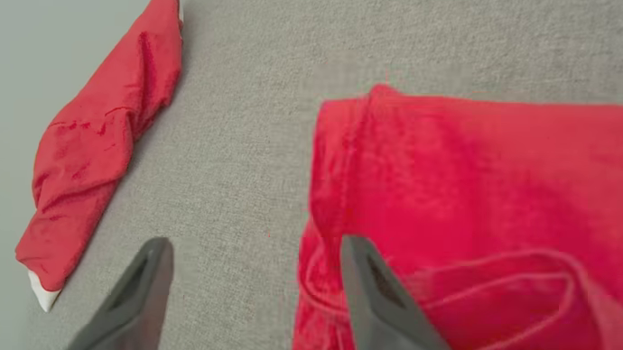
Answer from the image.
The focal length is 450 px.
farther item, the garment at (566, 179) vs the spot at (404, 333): The garment at (566, 179).
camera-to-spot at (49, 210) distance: 348 mm.
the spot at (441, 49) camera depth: 217 mm.
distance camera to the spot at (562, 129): 132 mm.
